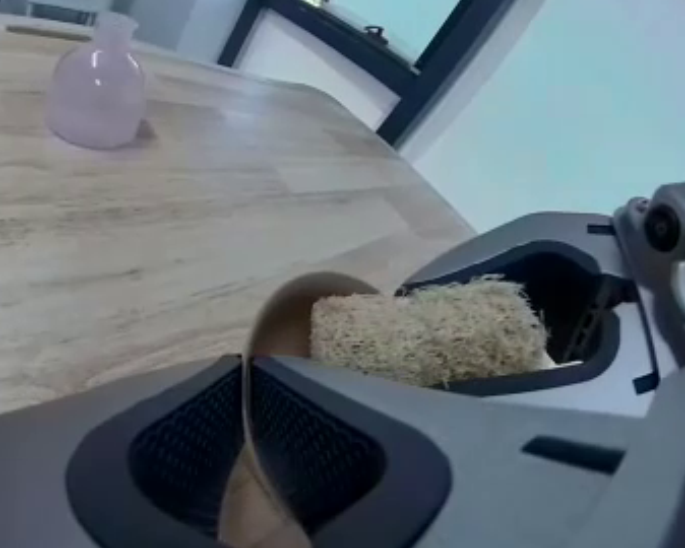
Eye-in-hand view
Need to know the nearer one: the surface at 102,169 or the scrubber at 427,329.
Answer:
the scrubber at 427,329
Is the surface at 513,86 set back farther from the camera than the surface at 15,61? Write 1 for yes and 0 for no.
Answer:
1
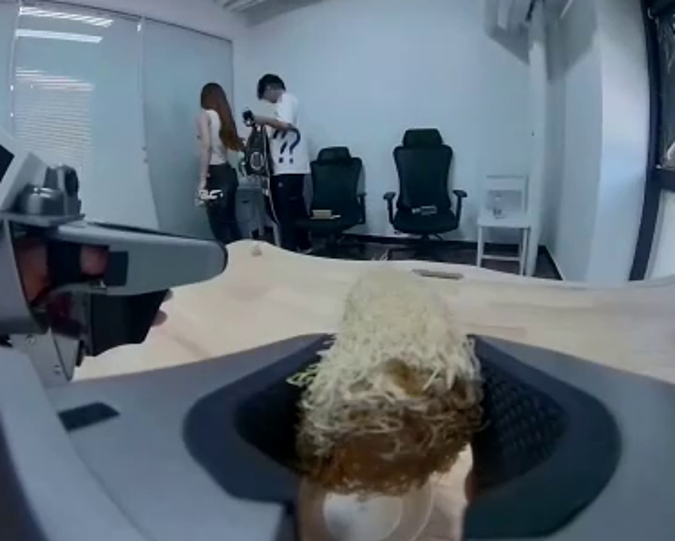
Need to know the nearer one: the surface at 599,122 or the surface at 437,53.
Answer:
the surface at 599,122
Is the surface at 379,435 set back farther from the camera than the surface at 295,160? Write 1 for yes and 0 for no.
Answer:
0
